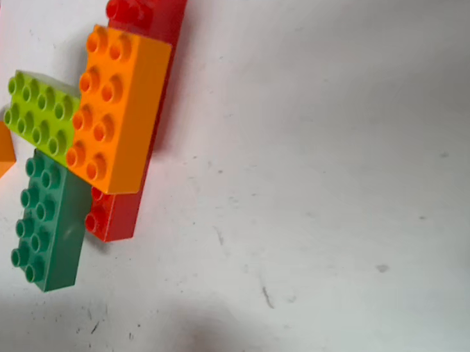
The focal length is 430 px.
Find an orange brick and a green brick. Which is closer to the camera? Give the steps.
Orange brick: pixel (127, 59), depth ≈ 17.6 cm
Green brick: pixel (55, 198), depth ≈ 21.5 cm
Compare the depths: 17.6 < 21.5
Closer: orange brick
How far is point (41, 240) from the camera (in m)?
0.217
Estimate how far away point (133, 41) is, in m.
0.174
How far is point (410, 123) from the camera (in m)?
0.140
